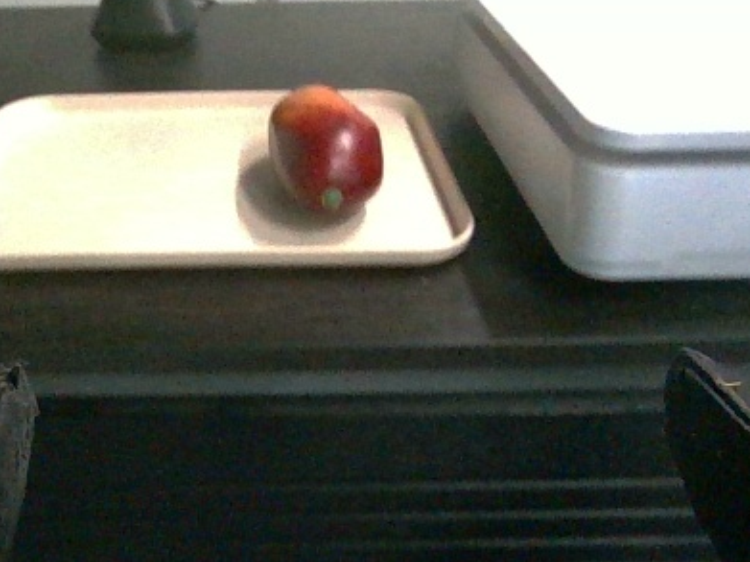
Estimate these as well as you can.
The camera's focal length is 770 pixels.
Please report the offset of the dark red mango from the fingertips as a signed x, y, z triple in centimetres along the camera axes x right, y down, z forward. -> 1.7, -6.2, 30.2
